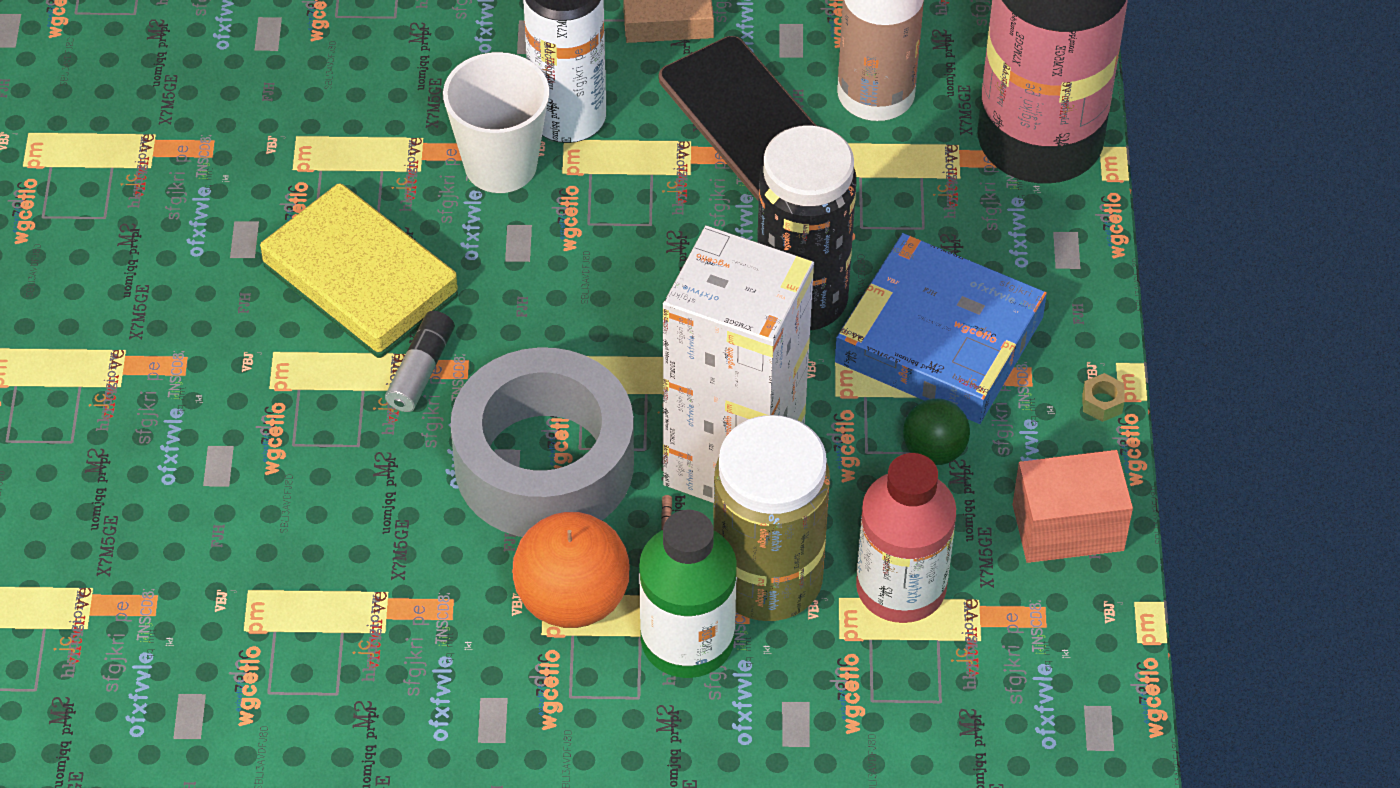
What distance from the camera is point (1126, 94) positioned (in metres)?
3.348

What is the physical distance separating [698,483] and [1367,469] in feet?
3.773

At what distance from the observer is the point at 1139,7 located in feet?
11.208

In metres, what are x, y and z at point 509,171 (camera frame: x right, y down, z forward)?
(-0.129, -0.150, 2.251)

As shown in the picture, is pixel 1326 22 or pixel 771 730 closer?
pixel 771 730

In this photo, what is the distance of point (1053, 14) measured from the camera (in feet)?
7.033

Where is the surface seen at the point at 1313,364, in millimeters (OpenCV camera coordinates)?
(581, -28, 3154)

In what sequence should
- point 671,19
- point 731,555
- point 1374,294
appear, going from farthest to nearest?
point 1374,294 > point 671,19 > point 731,555

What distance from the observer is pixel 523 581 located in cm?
203.6

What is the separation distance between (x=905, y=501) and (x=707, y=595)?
13.1 cm

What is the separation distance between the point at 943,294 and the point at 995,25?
0.181 m

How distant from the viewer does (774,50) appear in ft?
7.711

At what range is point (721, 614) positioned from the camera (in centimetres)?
200.6

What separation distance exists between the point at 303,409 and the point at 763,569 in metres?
0.345

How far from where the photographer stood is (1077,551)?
2.100 metres

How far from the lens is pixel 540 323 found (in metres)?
2.209

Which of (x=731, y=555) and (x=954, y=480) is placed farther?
(x=954, y=480)
